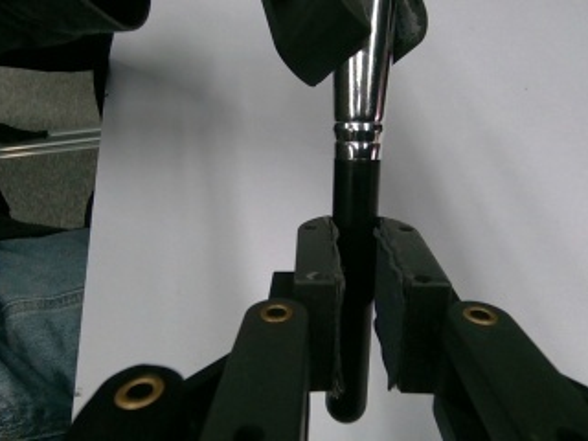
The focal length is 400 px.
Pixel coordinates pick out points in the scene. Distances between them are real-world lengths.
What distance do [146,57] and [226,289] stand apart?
0.727ft

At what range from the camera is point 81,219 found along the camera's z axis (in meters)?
1.048

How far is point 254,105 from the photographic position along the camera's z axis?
28.7 centimetres

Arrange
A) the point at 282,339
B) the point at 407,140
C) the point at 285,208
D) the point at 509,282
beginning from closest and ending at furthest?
the point at 282,339 → the point at 509,282 → the point at 285,208 → the point at 407,140

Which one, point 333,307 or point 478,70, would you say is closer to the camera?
point 333,307

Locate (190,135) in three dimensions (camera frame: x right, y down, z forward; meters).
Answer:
(-0.069, -0.057, 0.271)

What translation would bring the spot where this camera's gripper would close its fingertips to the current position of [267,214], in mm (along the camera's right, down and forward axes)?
(-29, -10, 119)

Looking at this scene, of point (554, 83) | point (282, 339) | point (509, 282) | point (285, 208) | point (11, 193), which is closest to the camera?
point (282, 339)

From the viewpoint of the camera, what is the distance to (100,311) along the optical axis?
20.0cm

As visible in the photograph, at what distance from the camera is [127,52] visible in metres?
0.330

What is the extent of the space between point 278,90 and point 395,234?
0.232 metres

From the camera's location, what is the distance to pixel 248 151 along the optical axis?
0.260m

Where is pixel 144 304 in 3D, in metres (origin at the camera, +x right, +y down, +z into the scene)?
(-0.074, 0.041, 0.201)

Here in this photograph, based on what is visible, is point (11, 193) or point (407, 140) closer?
point (407, 140)

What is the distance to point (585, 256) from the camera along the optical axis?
0.208 m

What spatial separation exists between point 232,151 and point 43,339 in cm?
20.5

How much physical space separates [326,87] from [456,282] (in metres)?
0.174

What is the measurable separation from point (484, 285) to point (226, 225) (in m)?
0.141

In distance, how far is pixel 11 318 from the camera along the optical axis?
0.310 m

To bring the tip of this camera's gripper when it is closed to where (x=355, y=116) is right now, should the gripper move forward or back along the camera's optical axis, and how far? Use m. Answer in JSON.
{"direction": "back", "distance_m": 0.026}

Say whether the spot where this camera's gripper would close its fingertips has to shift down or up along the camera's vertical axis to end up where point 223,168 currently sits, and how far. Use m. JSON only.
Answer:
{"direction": "up", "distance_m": 0.039}

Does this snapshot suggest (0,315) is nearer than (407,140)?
No

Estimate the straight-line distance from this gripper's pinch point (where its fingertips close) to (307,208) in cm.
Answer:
12.1

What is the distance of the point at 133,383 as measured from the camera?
5.8cm

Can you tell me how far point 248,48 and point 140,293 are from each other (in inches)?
8.70

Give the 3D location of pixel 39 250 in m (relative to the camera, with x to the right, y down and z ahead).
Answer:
(-0.221, 0.026, 0.357)

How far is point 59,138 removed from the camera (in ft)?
3.990
